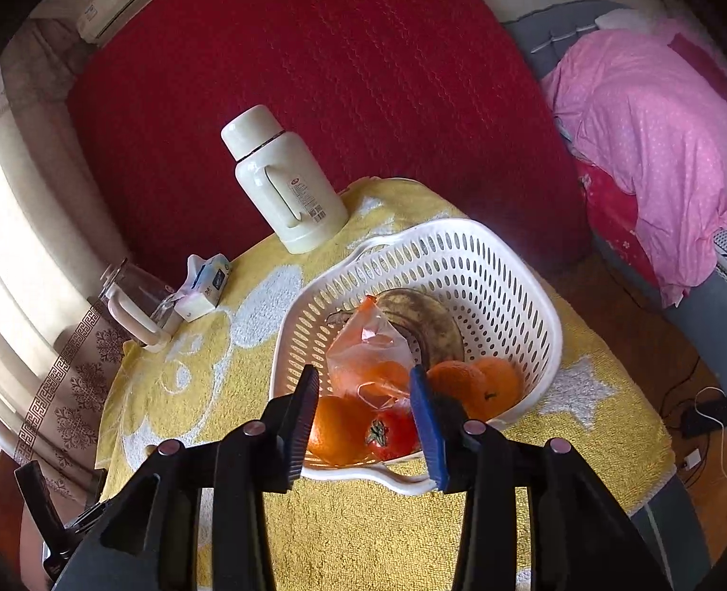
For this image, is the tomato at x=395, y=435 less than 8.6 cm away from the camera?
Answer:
No
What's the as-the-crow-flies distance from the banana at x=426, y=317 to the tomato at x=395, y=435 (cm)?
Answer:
Straight line: 9.7 cm.
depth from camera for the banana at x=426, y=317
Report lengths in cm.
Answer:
Somewhere near 20.4 cm.
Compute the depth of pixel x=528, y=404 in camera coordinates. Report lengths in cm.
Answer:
Its depth is about 9.3 cm.
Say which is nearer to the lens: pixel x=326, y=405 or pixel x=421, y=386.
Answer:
Pixel x=421, y=386 is nearer.
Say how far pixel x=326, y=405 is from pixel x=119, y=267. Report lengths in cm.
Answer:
Estimated: 57.4 cm.
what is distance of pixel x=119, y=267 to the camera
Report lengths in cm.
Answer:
44.2 cm.
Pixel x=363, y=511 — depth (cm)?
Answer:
15.1 cm or so.
